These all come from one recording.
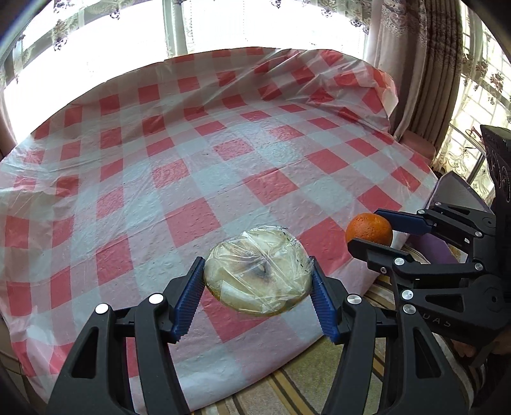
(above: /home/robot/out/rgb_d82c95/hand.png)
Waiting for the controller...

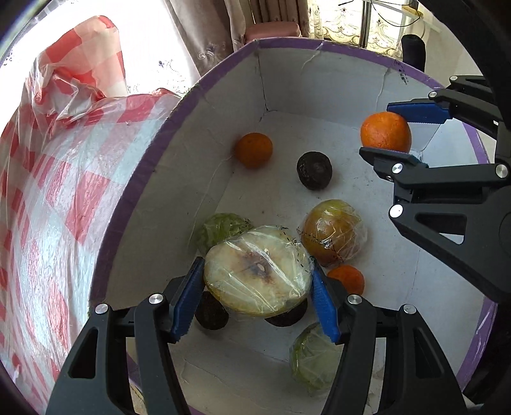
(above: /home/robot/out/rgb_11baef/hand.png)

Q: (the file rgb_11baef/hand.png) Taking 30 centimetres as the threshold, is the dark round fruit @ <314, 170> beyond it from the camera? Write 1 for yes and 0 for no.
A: 0
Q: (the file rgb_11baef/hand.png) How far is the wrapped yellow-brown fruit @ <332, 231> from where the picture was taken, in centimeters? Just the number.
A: 15.8
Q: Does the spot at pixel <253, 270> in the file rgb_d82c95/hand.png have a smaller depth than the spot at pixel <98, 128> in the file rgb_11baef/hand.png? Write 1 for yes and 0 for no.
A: 1
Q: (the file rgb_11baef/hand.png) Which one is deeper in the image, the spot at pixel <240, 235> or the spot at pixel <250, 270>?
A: spot at pixel <240, 235>
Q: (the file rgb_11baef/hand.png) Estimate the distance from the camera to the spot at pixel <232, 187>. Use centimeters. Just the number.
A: 22.3
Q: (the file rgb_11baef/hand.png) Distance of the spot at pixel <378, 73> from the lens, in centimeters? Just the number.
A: 14.6
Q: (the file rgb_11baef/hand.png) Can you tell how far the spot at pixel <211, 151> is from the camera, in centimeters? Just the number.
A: 18.0
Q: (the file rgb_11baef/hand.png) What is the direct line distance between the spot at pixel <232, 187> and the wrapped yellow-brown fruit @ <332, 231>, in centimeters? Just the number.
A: 12.1
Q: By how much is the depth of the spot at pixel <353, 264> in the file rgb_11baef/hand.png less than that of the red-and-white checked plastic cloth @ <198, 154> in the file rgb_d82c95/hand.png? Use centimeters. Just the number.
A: 14.6
